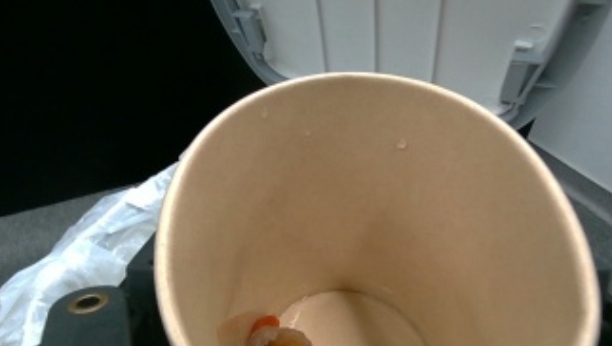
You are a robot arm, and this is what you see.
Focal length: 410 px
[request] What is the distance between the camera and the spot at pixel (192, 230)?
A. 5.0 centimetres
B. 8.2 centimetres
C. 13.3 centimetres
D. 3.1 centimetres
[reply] B
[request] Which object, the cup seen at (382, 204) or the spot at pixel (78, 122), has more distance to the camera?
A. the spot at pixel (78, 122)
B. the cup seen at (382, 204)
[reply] A
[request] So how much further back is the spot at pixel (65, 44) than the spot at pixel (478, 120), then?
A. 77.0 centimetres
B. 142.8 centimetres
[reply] A
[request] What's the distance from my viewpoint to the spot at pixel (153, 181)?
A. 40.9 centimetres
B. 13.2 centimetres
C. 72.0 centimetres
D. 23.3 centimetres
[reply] D
